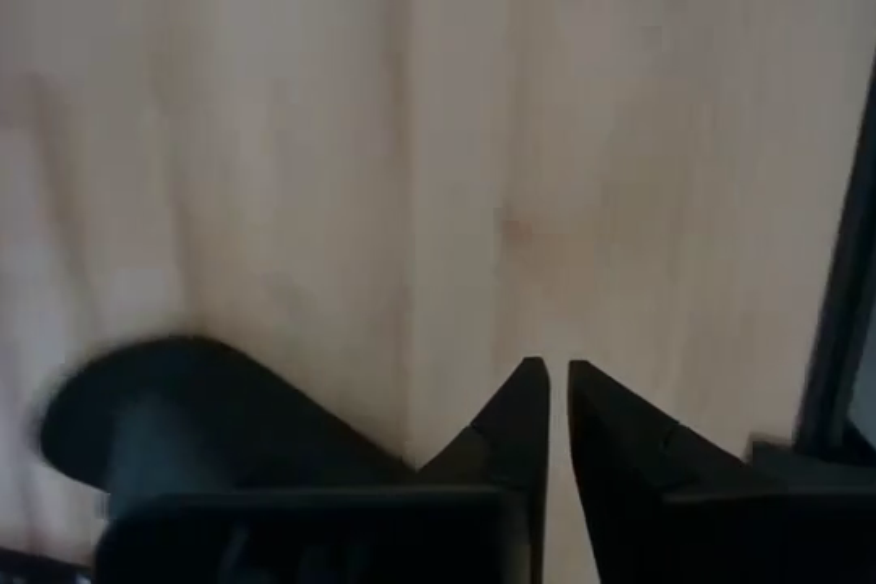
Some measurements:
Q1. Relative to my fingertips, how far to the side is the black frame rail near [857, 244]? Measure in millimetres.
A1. Something like 143 millimetres to the right.

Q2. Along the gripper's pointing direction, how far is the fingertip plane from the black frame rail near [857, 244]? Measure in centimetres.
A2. 12.9 centimetres along the approach axis.

